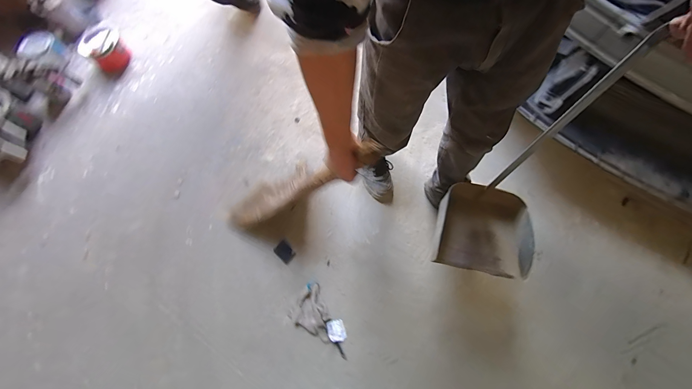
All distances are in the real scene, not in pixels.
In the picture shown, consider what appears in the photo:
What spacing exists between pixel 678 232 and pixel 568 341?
1.982 feet

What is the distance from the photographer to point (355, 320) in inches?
40.59

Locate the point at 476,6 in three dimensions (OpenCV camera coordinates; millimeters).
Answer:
(187, -268, 429)

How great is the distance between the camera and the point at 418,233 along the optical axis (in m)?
1.11

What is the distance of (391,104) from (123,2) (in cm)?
161.2

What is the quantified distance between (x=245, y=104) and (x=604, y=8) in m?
1.20

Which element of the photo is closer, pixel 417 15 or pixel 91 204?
pixel 417 15

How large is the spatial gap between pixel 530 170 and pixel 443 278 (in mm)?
545

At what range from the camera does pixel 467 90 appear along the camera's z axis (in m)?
0.63

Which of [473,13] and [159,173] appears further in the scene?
[159,173]

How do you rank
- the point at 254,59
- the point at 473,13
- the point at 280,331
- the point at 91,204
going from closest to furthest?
1. the point at 473,13
2. the point at 280,331
3. the point at 91,204
4. the point at 254,59

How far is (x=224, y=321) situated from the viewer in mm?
1027

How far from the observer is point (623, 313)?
103.1cm

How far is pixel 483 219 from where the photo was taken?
929 millimetres

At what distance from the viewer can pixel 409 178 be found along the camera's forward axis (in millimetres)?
1189

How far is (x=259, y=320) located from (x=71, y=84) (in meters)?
1.26

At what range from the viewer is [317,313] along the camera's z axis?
3.328 ft

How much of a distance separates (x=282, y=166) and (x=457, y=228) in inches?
27.53

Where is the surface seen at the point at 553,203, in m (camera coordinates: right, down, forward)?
(0.807, 0.036, 1.163)

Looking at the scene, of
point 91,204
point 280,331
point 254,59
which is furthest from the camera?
point 254,59

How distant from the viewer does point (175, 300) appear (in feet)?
3.45

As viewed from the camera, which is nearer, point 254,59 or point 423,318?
point 423,318

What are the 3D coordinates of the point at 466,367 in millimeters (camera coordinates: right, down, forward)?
(389, 558, 967)
